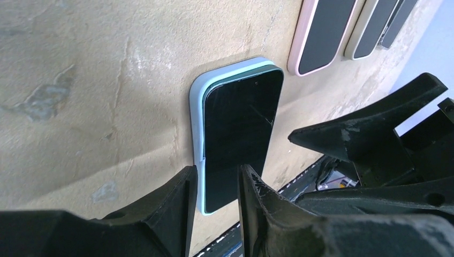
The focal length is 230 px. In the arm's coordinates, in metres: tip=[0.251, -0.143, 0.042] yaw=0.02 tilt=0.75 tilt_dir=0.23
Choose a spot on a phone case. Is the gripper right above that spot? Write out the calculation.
Phone case: pixel (221, 73)
Where the gripper would land: (189, 144)
Gap right in the image ≈ 0.028 m
Gap up in the image ≈ 0.047 m
Image right, in the arm's axes = (cos(yaw), sin(yaw)) = (cos(0.02), sin(0.02)) = (1.000, 0.020)
Image up, in the arm's axes = (-sin(yaw), cos(yaw)) = (-0.020, 1.000)
Move = gap right · image right + gap up · image up = 0.028 · (1.000, 0.020) + 0.047 · (-0.020, 1.000) = (0.027, 0.048) m
Target = tip + move = (0.251, -0.143) + (0.027, 0.048) = (0.278, -0.095) m
Length of the move = √(0.027² + 0.048²) = 0.055 m
Lined up (within 0.02 m)? 0.055 ≥ 0.02, so no
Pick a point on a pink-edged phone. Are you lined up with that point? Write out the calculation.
Pink-edged phone: pixel (325, 14)
Where the gripper would land: (189, 144)
Gap right in the image ≈ 0.136 m
Gap up in the image ≈ 0.068 m
Image right, in the arm's axes = (cos(yaw), sin(yaw)) = (cos(0.02), sin(0.02)) = (1.000, 0.020)
Image up, in the arm's axes = (-sin(yaw), cos(yaw)) = (-0.020, 1.000)
Move = gap right · image right + gap up · image up = 0.136 · (1.000, 0.020) + 0.068 · (-0.020, 1.000) = (0.135, 0.071) m
Target = tip + move = (0.251, -0.143) + (0.135, 0.071) = (0.386, -0.072) m
Length of the move = √(0.135² + 0.071²) = 0.153 m
Lined up (within 0.02 m)? 0.153 ≥ 0.02, so no
